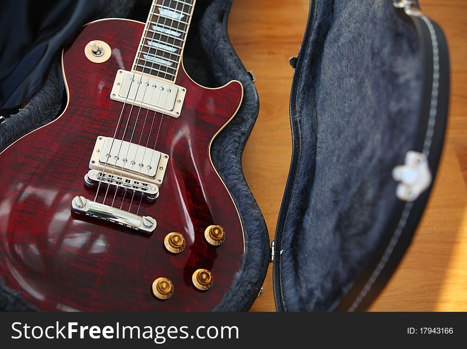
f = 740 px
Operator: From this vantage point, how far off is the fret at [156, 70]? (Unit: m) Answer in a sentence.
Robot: Its depth is about 0.971 metres.
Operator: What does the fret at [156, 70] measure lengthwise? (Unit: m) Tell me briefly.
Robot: Roughly 0.052 metres.
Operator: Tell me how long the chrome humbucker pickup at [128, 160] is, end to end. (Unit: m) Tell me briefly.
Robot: 0.089 metres or so.
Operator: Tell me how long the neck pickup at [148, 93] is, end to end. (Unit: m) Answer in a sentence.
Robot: I'd say 0.091 metres.
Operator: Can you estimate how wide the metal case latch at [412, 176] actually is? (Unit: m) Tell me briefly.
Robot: 0.039 metres
